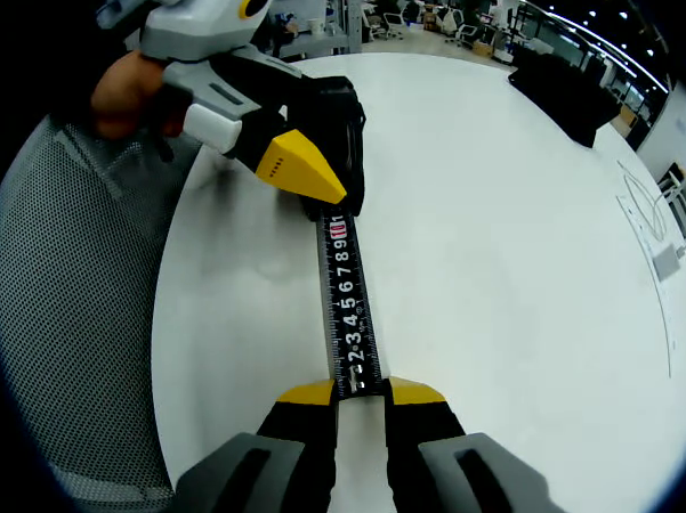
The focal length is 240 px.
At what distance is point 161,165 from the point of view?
0.673 ft

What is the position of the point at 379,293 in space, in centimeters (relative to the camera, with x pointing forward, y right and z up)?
(14.5, 2.2, -2.3)

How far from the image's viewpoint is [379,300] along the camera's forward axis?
14.3cm

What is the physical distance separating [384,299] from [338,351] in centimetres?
4.4

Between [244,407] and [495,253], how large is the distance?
7.78 inches

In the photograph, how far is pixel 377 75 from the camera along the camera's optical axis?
0.996ft

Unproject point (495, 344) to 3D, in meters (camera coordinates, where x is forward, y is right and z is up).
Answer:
(0.122, 0.095, -0.055)

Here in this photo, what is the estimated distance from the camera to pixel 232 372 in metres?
0.128

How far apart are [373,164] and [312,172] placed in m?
0.095

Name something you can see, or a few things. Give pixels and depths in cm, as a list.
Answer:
- rigid case (332, 105): 11.9 cm
- thin blade (347, 293): 13.2 cm

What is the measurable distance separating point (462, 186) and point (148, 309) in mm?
287

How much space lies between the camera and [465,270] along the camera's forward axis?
0.482ft

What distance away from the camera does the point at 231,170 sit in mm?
214

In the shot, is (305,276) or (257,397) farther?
(305,276)

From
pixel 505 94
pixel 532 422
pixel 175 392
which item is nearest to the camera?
pixel 532 422

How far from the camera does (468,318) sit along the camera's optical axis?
5.19 inches

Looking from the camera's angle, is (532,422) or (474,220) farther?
(474,220)

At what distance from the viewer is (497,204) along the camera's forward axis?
0.561 feet
